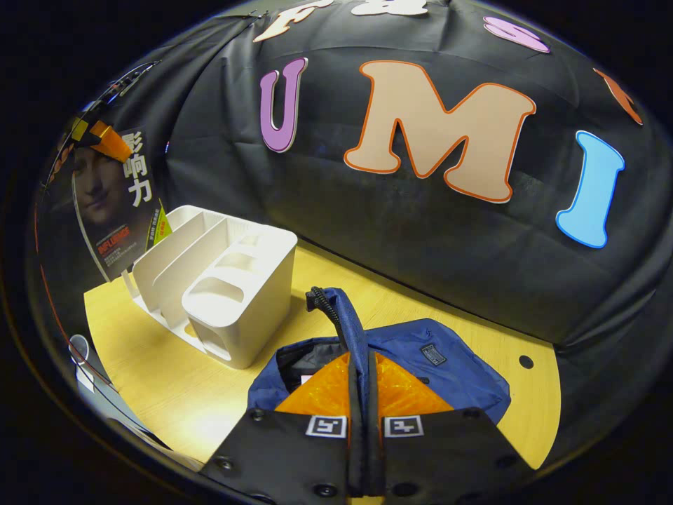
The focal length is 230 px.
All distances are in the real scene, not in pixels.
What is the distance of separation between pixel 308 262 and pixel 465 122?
1.868ft

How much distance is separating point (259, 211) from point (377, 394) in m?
0.67

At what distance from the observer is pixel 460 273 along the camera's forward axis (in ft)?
1.55

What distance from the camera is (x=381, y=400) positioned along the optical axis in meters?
0.08

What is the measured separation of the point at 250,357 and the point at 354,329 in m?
0.28

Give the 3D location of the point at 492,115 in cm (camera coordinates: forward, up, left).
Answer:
(24.6, 28.0, -25.9)

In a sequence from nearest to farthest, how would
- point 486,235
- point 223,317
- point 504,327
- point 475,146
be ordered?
point 223,317, point 475,146, point 486,235, point 504,327

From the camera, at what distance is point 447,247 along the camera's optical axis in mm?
456

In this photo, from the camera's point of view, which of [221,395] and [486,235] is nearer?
[221,395]

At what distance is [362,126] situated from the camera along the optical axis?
0.39 meters

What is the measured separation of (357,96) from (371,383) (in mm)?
508

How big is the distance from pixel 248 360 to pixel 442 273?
475mm

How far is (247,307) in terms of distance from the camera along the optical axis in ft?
0.90

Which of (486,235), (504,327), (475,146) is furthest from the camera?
(504,327)

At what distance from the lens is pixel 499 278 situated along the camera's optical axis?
1.372 ft

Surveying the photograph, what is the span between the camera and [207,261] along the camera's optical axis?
42.4 cm

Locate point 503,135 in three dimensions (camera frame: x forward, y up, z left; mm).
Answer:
(259, 241, -283)

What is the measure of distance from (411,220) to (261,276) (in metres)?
0.34

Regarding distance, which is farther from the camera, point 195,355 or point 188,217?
point 188,217

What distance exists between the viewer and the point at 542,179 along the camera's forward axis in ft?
0.86

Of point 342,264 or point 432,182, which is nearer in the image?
point 432,182

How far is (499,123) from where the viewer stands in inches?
9.80

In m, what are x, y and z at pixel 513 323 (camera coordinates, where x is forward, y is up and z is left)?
(0.450, -0.227, -0.489)
